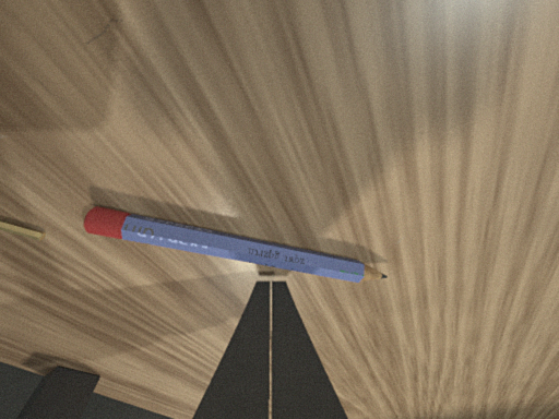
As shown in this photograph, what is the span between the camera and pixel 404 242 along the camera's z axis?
0.375ft

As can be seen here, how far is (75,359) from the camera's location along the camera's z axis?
19.3cm

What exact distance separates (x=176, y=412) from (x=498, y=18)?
0.429 m

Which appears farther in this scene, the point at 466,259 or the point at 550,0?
the point at 466,259

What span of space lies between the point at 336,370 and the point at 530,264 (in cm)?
16.8

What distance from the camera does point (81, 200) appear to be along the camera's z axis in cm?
9.6

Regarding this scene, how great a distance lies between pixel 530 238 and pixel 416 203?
0.215 ft

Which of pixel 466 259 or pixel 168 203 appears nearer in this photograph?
pixel 168 203

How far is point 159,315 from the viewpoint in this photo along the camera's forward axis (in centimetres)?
15.3

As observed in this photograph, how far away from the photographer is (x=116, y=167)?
87 mm

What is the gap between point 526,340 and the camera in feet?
0.606

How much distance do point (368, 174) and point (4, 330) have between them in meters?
0.248

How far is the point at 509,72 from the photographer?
2.76 inches

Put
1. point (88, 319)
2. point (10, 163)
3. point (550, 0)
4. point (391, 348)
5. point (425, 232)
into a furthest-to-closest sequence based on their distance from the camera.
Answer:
point (391, 348)
point (88, 319)
point (425, 232)
point (10, 163)
point (550, 0)

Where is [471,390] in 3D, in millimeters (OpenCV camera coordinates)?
(208, 196, 260)

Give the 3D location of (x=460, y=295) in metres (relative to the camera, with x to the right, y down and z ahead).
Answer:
(0.108, 0.051, 0.143)

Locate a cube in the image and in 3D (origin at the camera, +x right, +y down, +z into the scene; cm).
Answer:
(60, 395), at (-17.4, 14.8, 19.1)

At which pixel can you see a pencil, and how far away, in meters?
[224, 244], 0.101 meters

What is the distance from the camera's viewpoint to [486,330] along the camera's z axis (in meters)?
0.172
